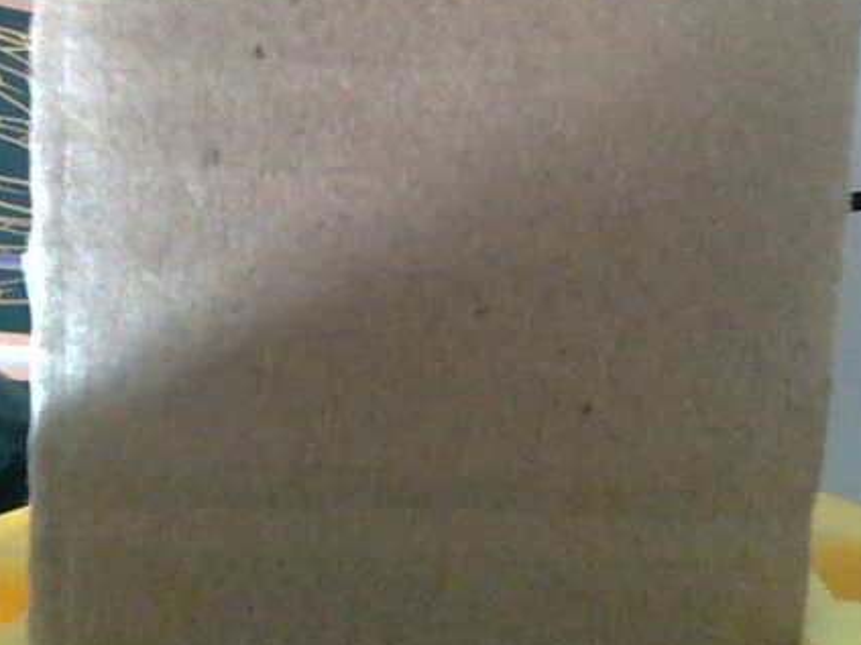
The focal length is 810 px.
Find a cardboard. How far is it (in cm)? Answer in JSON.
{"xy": [448, 21], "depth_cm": 5.7}
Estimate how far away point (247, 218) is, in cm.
5.8
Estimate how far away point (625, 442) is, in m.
0.060
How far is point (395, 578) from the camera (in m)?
0.061
